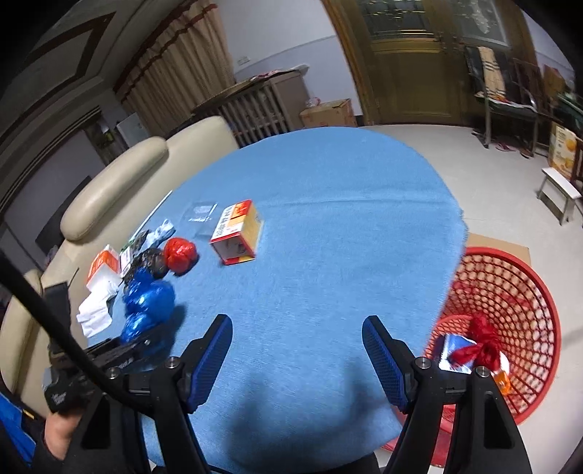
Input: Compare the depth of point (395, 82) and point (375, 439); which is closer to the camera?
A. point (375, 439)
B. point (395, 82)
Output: A.
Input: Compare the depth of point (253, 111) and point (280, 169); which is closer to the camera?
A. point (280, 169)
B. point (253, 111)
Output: A.
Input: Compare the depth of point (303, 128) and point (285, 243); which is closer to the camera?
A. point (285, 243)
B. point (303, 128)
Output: A.
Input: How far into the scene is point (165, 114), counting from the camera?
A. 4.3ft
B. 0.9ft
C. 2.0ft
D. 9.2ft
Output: D.
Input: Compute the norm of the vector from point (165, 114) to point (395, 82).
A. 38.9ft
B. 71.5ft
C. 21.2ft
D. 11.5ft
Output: D.
